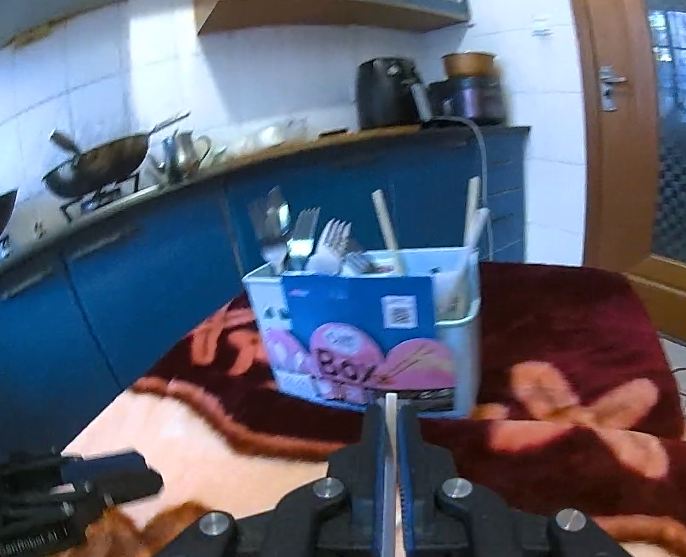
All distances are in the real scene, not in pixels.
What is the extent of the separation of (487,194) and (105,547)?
1.453 meters

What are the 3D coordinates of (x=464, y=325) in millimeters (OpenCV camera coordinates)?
(84, 32, 245)

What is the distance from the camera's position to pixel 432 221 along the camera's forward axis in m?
1.181

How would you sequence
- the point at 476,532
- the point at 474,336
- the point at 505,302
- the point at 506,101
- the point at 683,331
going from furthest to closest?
the point at 506,101 → the point at 683,331 → the point at 505,302 → the point at 474,336 → the point at 476,532

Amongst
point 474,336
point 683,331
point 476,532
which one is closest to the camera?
point 476,532

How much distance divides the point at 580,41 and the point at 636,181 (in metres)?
0.589

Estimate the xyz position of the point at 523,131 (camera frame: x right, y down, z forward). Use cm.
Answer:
(74.3, -65.1, 136.0)

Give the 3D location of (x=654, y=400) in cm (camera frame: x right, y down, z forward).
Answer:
(26.5, 9.8, 22.1)

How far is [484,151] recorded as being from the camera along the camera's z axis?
4.080ft

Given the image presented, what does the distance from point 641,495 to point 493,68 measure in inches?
61.63

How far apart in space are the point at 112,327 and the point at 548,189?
160.8cm

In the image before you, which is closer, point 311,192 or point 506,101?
point 311,192

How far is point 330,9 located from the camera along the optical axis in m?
1.120

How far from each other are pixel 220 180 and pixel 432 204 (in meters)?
0.682

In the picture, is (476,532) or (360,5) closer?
(476,532)

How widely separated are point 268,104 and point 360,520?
144.9 centimetres

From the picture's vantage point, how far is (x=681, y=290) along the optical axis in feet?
3.160

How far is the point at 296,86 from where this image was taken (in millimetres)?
1330

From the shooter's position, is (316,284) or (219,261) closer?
(316,284)

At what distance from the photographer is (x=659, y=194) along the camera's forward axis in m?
0.962

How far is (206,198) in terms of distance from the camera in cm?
77.2

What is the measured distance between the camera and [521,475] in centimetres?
19.8

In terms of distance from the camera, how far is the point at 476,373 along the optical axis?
0.906 feet
